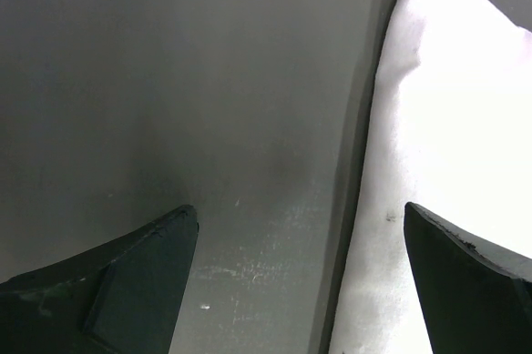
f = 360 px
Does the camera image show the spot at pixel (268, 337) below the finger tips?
yes
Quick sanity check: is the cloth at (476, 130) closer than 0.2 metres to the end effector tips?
yes
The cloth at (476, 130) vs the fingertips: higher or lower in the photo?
higher
